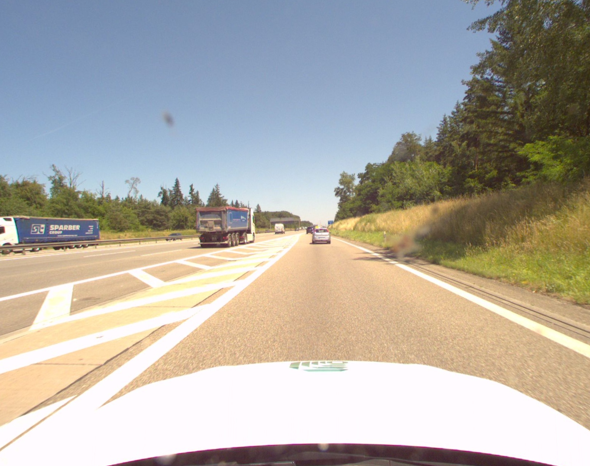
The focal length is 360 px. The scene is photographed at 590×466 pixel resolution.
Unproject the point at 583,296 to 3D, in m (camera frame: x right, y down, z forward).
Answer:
(5.17, 1.12, 6.19)

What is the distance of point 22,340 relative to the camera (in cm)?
539

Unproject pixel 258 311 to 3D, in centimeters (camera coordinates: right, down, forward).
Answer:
(-65, 142, 674)

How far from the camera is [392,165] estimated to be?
2720 inches

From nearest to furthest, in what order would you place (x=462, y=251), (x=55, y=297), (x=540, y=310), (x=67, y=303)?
(x=540, y=310) → (x=67, y=303) → (x=55, y=297) → (x=462, y=251)

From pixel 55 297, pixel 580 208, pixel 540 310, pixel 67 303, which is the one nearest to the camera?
pixel 540 310

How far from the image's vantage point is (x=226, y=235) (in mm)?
29742

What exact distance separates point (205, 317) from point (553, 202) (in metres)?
12.0

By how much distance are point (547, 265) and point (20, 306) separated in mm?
12201

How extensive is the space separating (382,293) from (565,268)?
4342mm

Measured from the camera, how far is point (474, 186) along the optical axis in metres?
43.9

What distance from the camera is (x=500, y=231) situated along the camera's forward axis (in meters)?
13.2

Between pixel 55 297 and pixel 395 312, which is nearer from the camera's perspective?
pixel 395 312

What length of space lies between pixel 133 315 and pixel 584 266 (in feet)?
31.0

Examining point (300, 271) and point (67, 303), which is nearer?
point (67, 303)

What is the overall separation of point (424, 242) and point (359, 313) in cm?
1433

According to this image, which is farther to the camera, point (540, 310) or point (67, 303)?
point (67, 303)

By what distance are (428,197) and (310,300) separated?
43956 mm

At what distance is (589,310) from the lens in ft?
18.9

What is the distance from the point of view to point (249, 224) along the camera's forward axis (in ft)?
123

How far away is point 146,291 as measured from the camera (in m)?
9.40

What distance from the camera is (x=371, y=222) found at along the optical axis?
1761 inches

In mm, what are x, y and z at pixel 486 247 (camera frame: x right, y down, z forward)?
(7354, 566, 13451)
